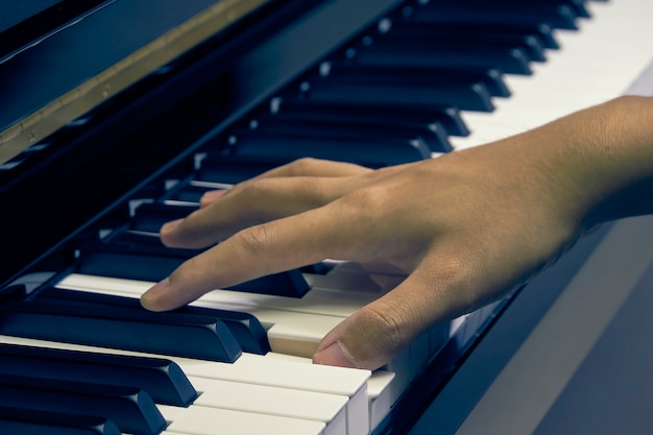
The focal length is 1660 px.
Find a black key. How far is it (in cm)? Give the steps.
Location: (232, 319)
Edges: (42, 290), (265, 334)
Size in pixels = sqrt((265 - 42)^2 + (334 - 290)^2) = 227 px
Real size: about 8.3 cm
Depth = focal length * real size / size in pixels = 1660 * 8.3 / 227 = 60.7 cm
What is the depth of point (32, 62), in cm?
60.7
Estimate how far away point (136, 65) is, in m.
0.70
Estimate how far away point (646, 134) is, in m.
0.68
